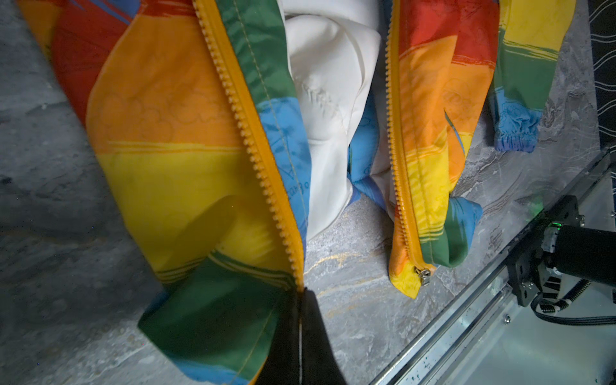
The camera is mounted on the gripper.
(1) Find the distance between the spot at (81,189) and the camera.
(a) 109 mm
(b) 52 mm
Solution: (a) 109 mm
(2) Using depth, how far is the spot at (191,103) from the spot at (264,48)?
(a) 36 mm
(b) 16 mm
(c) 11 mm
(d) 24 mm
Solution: (a) 36 mm
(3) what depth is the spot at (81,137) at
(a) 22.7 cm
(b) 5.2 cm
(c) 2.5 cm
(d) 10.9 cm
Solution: (d) 10.9 cm
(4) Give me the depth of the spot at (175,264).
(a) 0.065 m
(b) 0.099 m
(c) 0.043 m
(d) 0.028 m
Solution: (b) 0.099 m
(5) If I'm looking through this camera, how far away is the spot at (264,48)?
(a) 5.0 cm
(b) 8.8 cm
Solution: (b) 8.8 cm
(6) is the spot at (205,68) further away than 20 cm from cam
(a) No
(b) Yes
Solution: (a) No
